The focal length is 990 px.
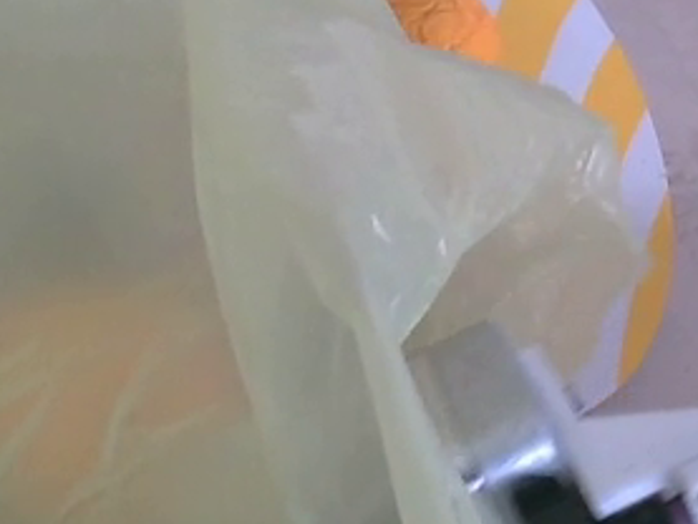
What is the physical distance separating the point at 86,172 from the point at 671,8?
414 mm

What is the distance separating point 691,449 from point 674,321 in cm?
37.7

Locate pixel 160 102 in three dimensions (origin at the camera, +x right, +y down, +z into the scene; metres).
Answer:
(-0.052, -0.045, 0.293)

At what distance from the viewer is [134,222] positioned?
0.944ft

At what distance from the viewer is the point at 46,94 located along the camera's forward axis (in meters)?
0.290

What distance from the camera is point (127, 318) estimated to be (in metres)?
0.279

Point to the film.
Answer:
(46,381)

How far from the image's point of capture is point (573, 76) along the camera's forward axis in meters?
0.494

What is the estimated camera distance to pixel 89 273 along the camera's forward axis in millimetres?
284

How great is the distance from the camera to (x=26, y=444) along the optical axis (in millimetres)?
264

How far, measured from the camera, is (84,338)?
10.88 inches

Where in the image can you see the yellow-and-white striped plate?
[608, 99]

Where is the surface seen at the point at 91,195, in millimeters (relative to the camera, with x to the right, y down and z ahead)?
(-70, -18, 289)

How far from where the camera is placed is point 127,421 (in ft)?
0.876
